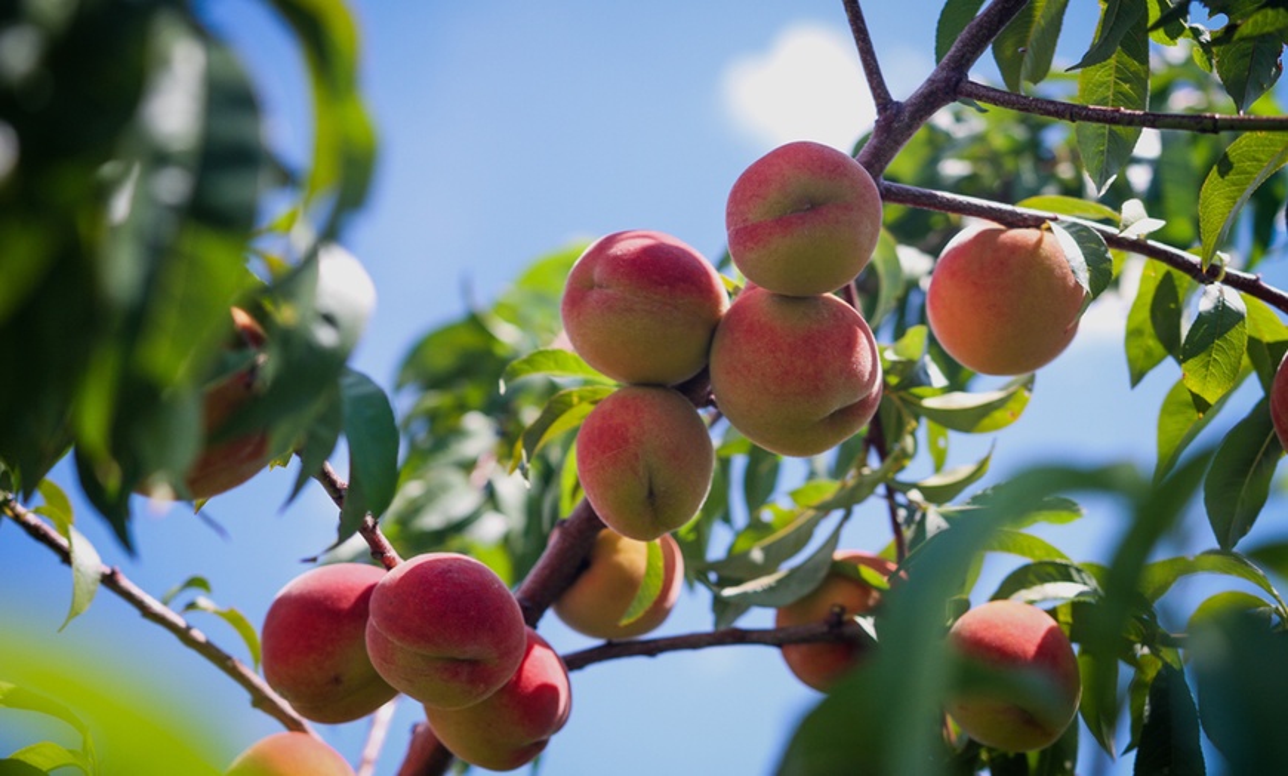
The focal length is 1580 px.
So how far away from us is the ripe peach at pixel 795,370 in this picture? Answer: 63.1 centimetres, roughly.
Tell me the distance from the viewpoint to the dark brown branch at pixel 712,641. Answer: About 71.1 centimetres from the camera.
How wide is the blurred leaf at pixel 1216,344, so I know how far to open the claw? Answer: 2.5 centimetres
In the real world, how wide is the ripe peach at pixel 795,370? Answer: 6.7 centimetres
